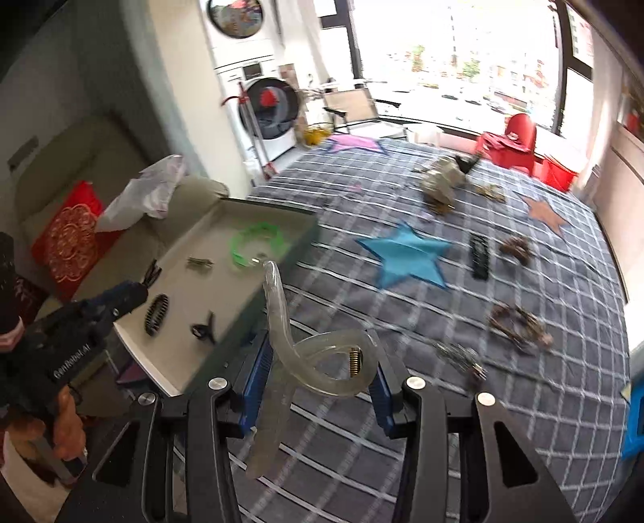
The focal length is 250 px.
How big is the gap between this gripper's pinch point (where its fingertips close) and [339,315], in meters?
0.139

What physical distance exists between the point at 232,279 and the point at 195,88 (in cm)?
105.1

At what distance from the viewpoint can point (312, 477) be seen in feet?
0.530

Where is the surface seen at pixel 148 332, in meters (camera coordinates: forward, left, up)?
(0.278, 0.228, -0.079)

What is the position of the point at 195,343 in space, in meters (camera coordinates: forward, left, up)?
(0.266, 0.143, -0.082)

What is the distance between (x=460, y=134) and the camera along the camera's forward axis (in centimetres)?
151.8

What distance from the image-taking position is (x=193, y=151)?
33.39 inches

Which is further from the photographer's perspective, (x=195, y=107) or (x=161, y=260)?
(x=195, y=107)

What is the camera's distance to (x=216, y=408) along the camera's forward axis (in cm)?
6.7

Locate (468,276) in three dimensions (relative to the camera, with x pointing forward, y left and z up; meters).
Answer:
(0.266, -0.191, -0.002)

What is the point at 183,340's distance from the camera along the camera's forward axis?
271 millimetres

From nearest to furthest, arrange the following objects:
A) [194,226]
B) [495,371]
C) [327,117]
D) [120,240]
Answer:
[495,371]
[194,226]
[120,240]
[327,117]

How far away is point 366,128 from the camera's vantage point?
143.9cm

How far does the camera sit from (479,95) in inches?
48.08

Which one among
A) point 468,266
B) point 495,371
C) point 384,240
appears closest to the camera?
point 495,371

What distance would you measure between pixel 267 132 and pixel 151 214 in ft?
4.740

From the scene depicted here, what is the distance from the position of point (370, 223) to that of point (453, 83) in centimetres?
199.0

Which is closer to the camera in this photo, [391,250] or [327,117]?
[391,250]

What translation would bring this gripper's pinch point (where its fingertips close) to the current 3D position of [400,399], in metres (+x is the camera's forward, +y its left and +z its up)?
(-0.058, -0.027, -0.005)

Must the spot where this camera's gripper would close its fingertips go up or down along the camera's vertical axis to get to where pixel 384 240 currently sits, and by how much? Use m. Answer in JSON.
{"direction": "up", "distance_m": 0.083}

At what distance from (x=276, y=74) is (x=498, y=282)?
2.023m

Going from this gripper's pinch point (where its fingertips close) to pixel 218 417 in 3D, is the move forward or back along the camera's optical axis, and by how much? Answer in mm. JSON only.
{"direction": "back", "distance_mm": 65}

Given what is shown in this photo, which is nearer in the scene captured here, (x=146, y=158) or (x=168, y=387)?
(x=168, y=387)

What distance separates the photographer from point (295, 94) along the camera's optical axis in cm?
148.6

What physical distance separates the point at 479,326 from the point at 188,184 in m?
0.772

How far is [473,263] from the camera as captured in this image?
27.4cm

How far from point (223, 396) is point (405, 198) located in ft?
1.302
